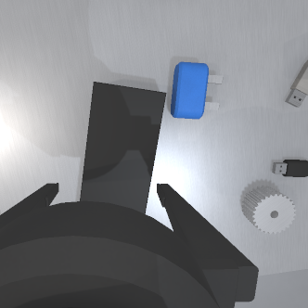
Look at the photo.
For alignment with the gear, is a rightward move of the end effector required?

yes

From this vantage point, how far off is the gear? Reply in plain English.

About 20.0 centimetres from the camera.

